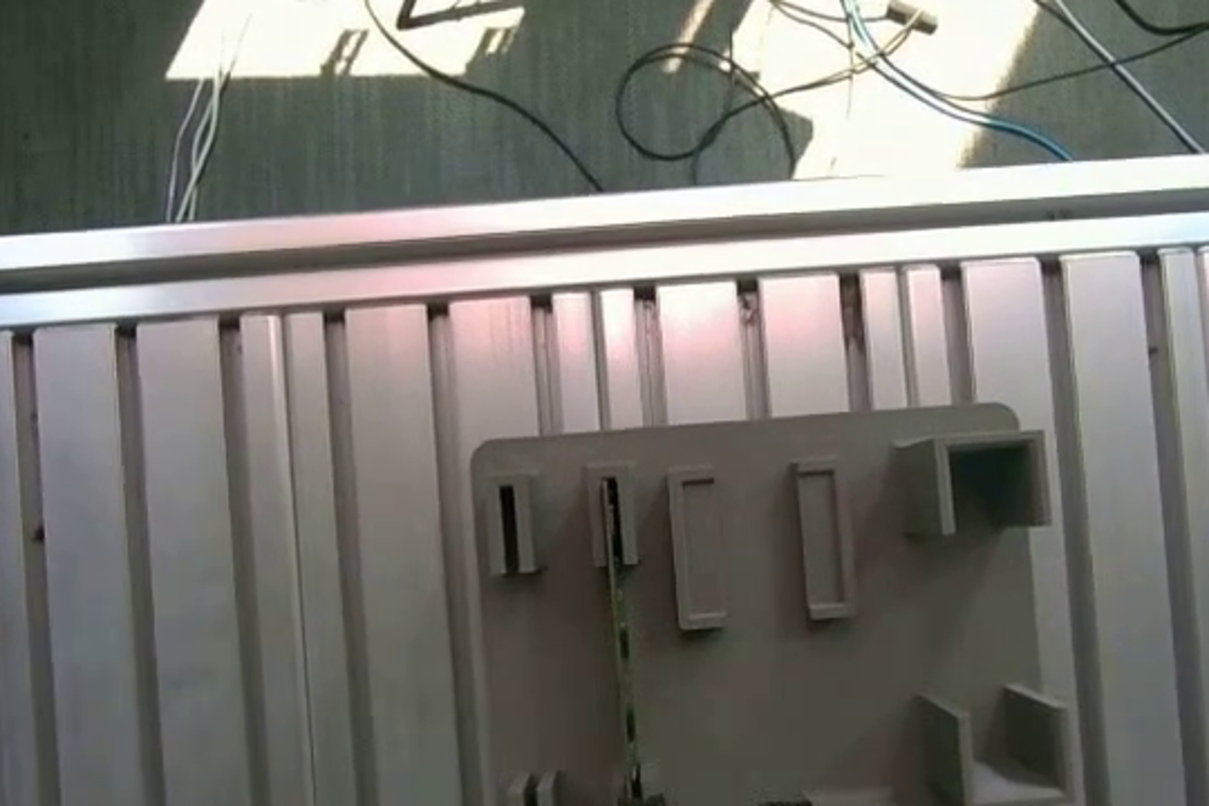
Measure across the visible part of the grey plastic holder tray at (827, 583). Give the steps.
True size ≈ 20.9 cm
Opposite edges: (482, 733), (1042, 690)
Apparent size = sqrt((1042 - 482)^2 + (733 - 690)^2) = 562 px
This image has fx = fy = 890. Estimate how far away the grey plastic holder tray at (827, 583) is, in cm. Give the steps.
Depth = focal length * true size / apparent size = 890 * 20.9 / 562 = 33.1 cm
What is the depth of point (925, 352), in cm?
34.2
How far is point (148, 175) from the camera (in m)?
1.174
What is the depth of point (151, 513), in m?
0.334
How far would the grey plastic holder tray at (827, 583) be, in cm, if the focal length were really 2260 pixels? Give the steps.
Depth = focal length * true size / apparent size = 2260 * 20.9 / 562 = 84.0 cm
